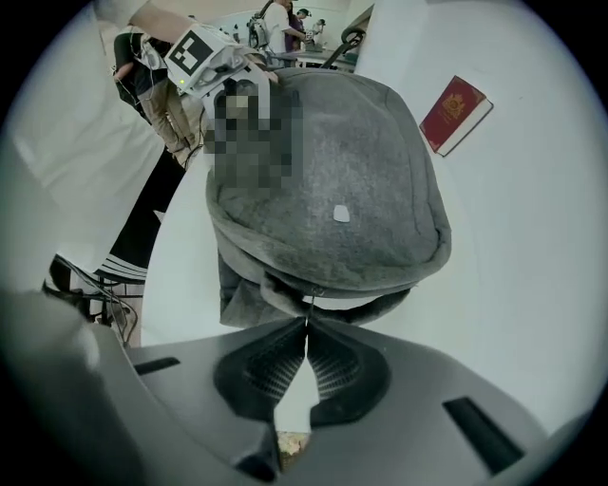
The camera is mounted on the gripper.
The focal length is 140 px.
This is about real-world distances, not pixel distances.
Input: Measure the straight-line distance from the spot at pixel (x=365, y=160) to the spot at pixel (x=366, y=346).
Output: Approximately 8.3 in
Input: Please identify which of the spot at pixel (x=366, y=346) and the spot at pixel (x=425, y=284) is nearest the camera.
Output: The spot at pixel (x=366, y=346)
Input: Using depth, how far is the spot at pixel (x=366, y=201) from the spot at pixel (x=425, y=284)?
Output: Approximately 6.8 in
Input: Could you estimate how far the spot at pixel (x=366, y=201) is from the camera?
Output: Approximately 6.6 in
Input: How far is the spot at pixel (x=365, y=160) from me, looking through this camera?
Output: Approximately 6.9 in
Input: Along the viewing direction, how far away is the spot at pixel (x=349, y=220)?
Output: Approximately 6.3 in
